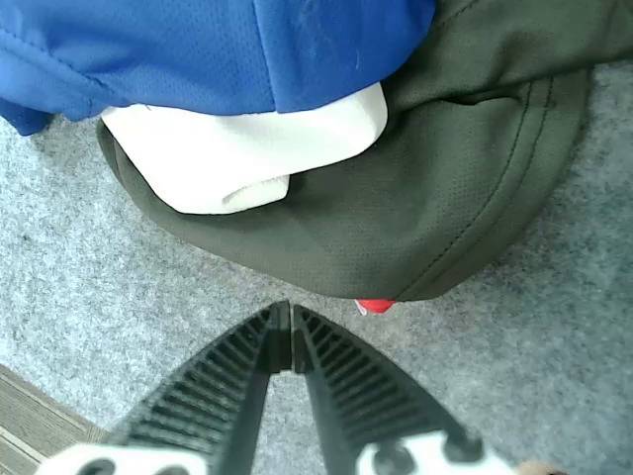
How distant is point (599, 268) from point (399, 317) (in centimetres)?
7.6

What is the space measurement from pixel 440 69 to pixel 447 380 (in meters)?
0.119

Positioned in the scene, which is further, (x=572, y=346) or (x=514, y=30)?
(x=572, y=346)

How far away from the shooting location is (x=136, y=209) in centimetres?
22.7

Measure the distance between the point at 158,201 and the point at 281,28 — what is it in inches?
3.37

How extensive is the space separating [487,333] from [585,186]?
65 mm

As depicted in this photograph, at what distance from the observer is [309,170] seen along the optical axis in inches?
6.47

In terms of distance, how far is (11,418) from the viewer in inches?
48.54

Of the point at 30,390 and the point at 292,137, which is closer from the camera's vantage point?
the point at 292,137

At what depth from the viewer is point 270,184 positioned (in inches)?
6.05

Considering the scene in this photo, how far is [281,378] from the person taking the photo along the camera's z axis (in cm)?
20.6

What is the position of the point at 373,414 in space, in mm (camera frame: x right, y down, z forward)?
(11, 34, 88)

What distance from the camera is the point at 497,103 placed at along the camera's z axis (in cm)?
15.1

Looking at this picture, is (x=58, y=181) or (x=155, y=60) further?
(x=58, y=181)

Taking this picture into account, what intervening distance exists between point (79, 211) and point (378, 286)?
17.4cm

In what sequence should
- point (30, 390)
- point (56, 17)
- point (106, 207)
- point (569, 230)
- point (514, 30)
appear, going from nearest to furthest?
point (56, 17) → point (514, 30) → point (569, 230) → point (106, 207) → point (30, 390)

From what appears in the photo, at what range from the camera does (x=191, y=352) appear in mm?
221

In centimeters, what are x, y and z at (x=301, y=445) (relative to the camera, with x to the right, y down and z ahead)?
(-0.6, 9.5, 20.5)

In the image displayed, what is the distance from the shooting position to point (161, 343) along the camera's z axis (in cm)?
22.6

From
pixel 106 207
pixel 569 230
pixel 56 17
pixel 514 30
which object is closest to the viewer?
pixel 56 17

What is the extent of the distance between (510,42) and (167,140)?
112 millimetres

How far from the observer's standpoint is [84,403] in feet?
0.802

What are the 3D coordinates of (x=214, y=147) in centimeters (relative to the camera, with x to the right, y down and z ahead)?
(-3.2, -2.9, 14.2)
